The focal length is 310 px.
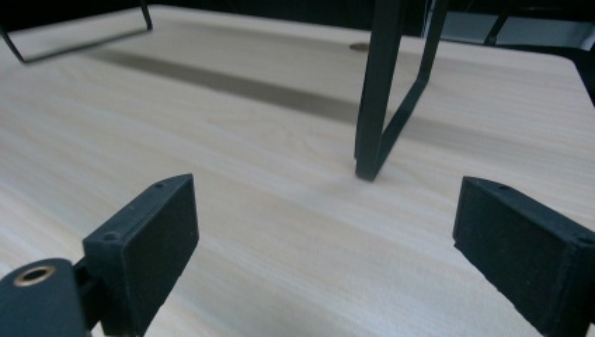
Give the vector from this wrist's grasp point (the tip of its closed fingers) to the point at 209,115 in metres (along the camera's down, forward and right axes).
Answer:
(-0.029, 0.017, -0.046)

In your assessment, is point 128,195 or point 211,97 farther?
point 211,97

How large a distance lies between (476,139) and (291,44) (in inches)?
5.61

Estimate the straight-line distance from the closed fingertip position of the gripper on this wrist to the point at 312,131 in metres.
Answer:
0.022

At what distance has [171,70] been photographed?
0.172 m

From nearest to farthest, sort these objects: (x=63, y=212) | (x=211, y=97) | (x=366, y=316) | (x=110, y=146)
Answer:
(x=366, y=316)
(x=63, y=212)
(x=110, y=146)
(x=211, y=97)

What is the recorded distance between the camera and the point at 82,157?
0.105 meters

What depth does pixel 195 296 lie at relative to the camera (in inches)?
2.51

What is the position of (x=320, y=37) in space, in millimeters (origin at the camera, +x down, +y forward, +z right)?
(-96, 223, 17)

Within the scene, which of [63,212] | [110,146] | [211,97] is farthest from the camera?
[211,97]

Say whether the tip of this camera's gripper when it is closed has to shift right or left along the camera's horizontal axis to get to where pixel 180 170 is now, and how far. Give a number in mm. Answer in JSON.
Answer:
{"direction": "left", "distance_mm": 47}

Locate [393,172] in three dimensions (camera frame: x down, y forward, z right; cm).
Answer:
(0.1, 9.8, 3.1)

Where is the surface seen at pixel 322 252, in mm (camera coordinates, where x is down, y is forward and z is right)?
(20, 73, 6)

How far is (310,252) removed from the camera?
0.073 metres

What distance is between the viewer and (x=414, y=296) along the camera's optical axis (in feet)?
0.209

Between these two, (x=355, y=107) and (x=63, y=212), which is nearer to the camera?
(x=63, y=212)

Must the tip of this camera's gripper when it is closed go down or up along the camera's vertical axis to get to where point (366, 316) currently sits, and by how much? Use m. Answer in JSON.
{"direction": "down", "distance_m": 0.023}

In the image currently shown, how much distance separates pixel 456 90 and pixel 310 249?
121 mm

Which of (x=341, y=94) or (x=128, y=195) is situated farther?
(x=341, y=94)

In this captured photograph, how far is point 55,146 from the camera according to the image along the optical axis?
11.1 centimetres

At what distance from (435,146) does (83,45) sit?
0.239 meters

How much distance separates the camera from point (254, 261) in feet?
0.233

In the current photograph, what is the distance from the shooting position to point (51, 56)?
19.5 cm

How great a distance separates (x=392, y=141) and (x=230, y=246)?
6.8cm

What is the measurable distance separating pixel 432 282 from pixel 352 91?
0.337ft

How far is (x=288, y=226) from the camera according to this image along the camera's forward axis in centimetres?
8.0
